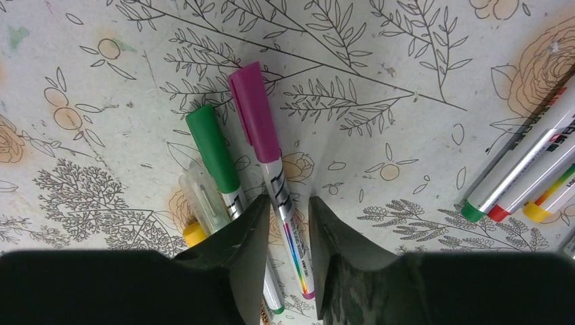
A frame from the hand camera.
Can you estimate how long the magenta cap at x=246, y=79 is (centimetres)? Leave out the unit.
4.0
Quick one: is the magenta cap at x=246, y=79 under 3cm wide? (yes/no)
Yes.
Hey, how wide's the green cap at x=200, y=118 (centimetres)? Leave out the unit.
1.2
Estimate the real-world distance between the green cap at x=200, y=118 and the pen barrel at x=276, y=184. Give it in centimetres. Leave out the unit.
4.5
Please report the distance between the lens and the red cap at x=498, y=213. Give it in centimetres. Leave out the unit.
13.9
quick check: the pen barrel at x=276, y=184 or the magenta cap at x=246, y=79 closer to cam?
magenta cap
